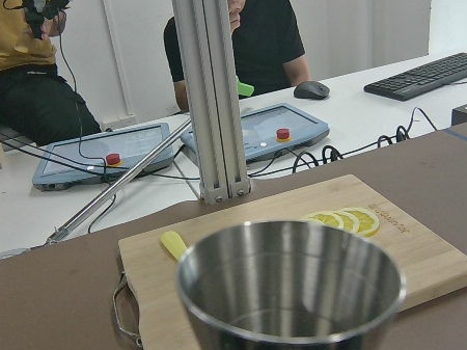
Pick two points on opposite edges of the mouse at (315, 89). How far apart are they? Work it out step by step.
Physical span ≈ 9.9 cm
Edge pixels: (294, 89), (329, 89)
Span in the image = 329 − 294 = 35 px
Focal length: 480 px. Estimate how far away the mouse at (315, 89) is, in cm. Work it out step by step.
Distance = focal length × physical span / span in the image = 480 × 9.9 / 35 = 135.8 cm
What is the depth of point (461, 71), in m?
1.38
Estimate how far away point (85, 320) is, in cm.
48.9
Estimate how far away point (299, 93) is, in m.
1.37
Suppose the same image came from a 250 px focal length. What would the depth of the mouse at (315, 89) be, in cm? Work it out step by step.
Distance = focal length × physical span / span in the image = 250 × 9.9 / 35 = 70.7 cm
